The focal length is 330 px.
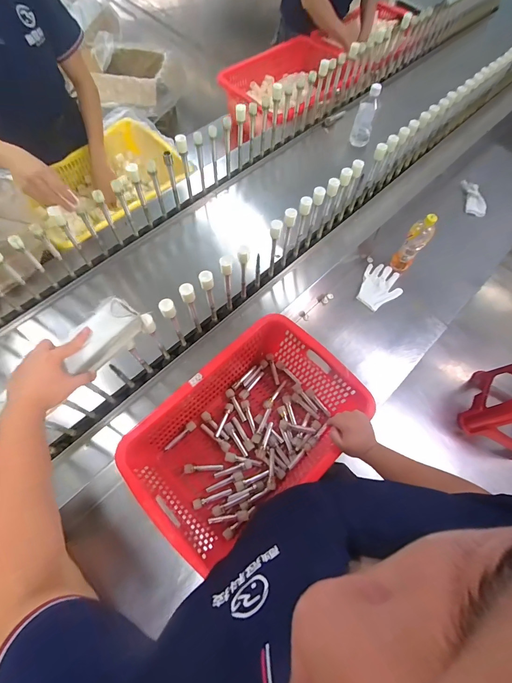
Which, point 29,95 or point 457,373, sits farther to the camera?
point 457,373

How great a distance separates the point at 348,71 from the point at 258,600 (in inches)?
53.33

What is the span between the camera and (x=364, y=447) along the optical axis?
2.191 ft

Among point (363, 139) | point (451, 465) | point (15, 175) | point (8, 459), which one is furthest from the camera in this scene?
point (451, 465)

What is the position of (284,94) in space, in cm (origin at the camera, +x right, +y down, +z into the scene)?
(8.3, -72.6, 95.4)

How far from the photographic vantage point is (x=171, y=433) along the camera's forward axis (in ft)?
2.707

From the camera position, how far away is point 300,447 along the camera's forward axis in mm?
833

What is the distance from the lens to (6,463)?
0.394 meters

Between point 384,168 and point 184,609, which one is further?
point 384,168

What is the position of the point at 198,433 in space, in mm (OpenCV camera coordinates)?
(-147, 236, 837)

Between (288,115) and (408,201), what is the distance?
463 millimetres

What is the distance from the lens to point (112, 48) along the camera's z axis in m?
1.921

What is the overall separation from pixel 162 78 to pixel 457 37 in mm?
1511

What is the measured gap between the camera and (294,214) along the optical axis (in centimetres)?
72.0

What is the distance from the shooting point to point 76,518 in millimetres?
837

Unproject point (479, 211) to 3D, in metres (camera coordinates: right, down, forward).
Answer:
(0.804, -0.467, 1.171)

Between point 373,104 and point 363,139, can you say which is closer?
point 373,104

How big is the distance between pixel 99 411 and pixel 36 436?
27.6 centimetres

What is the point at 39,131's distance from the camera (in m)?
0.958

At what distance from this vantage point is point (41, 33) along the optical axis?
2.613 ft

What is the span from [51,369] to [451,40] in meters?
1.715

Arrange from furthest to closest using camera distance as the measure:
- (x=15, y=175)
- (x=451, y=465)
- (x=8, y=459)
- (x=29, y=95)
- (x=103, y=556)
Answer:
1. (x=451, y=465)
2. (x=29, y=95)
3. (x=103, y=556)
4. (x=15, y=175)
5. (x=8, y=459)

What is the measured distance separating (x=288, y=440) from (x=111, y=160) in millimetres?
1096
